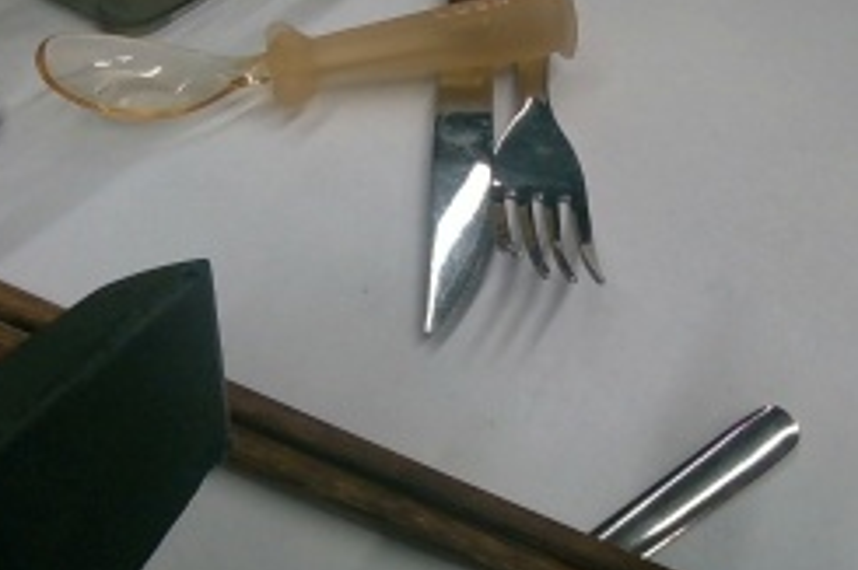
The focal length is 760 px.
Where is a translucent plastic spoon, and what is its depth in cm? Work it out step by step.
Pixel: (131, 78)
Opposite edges: (49, 83), (575, 28)
Apparent size = √((575 − 49)² + (83 − 28)²) = 529 px
Real size ≈ 12.8 cm
Depth = focal length × real size ÷ apparent size = 760 × 12.8 ÷ 529 = 18.4 cm
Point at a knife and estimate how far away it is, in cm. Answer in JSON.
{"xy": [464, 236], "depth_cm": 17.0}
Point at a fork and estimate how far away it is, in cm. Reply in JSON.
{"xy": [534, 166], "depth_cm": 18.6}
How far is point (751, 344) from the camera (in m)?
0.16
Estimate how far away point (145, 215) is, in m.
0.17
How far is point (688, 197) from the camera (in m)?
0.19
